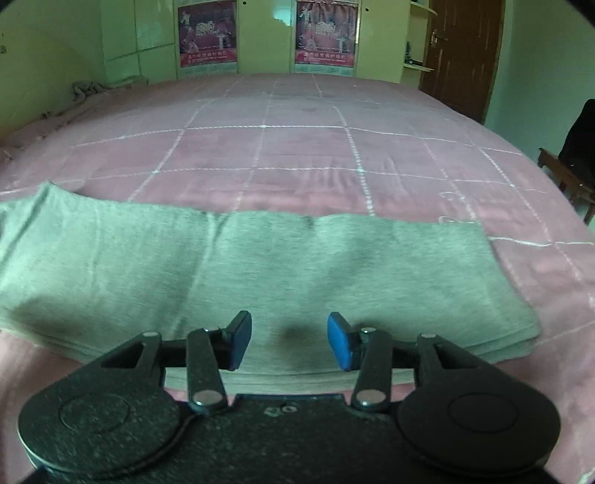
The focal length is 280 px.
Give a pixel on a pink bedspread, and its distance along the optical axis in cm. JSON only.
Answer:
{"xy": [298, 149], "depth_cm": 40.7}

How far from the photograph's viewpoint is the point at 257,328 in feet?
0.602

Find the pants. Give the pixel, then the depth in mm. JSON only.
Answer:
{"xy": [335, 268], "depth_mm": 219}

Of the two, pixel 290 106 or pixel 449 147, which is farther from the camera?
pixel 290 106

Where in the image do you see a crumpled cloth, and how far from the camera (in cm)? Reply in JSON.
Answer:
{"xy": [89, 89], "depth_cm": 89.7}

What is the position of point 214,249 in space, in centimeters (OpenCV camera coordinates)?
(-6.7, -0.5, 23.6)

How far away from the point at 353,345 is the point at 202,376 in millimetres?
56

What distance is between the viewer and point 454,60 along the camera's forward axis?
5.230 feet

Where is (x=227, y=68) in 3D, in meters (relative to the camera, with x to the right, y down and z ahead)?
(-0.400, -1.171, 1.429)

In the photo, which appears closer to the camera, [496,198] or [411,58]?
[496,198]

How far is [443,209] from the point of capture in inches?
12.14

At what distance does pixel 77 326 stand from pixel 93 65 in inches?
77.08

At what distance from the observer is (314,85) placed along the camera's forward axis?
826 millimetres

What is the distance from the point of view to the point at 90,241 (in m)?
0.243

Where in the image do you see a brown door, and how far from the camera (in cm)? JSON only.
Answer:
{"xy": [461, 52], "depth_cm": 152.7}

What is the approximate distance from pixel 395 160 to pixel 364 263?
0.826 ft

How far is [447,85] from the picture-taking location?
1.766m

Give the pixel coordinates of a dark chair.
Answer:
(573, 164)

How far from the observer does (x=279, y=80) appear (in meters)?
0.862

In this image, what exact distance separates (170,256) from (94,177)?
300 mm

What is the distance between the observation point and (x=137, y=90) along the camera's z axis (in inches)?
38.39

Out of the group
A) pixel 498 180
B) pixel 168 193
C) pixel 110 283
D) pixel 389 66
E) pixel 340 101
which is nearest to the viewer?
pixel 110 283
